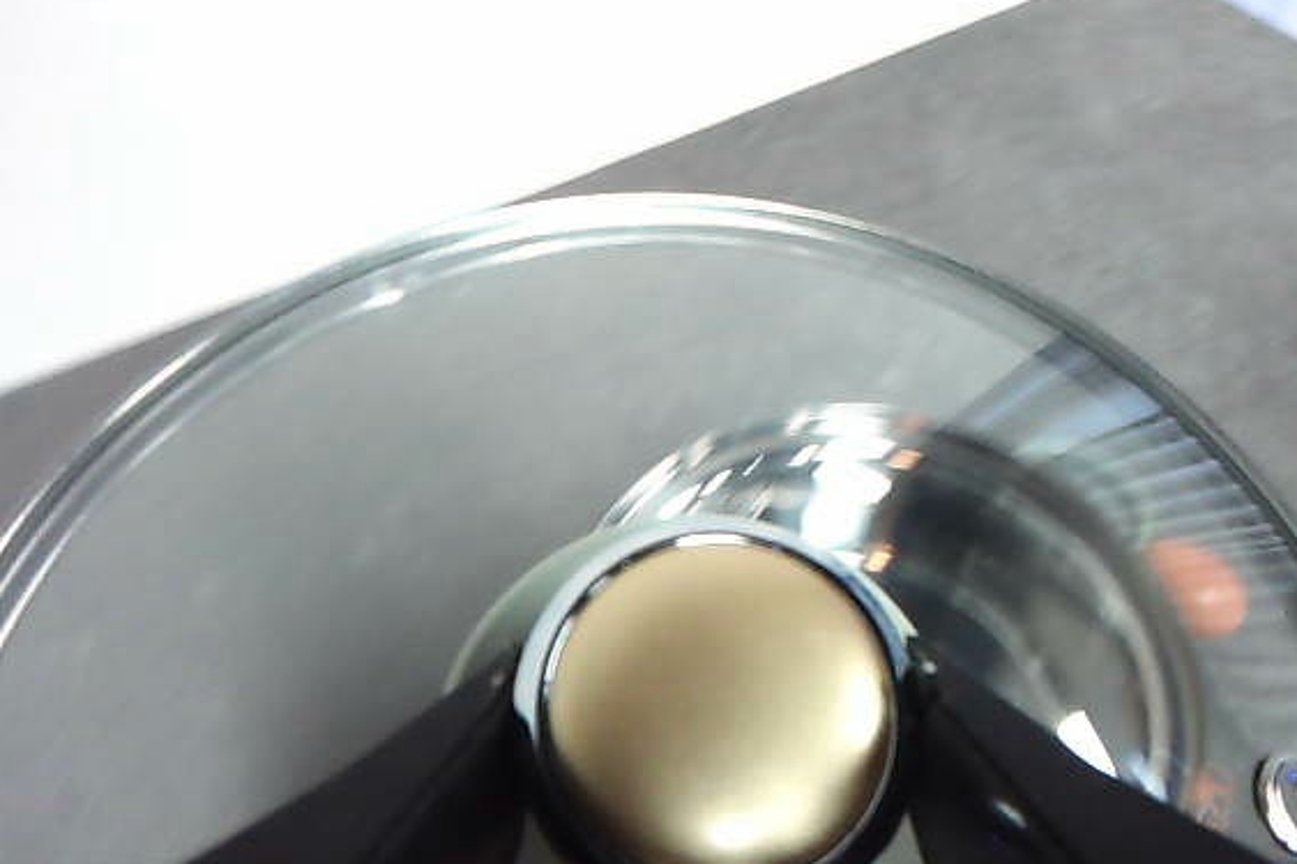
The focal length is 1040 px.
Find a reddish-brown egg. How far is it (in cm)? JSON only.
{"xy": [1208, 590], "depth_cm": 18.8}
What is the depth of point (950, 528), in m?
0.199
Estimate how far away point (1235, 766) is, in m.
0.180
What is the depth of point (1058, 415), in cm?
20.3
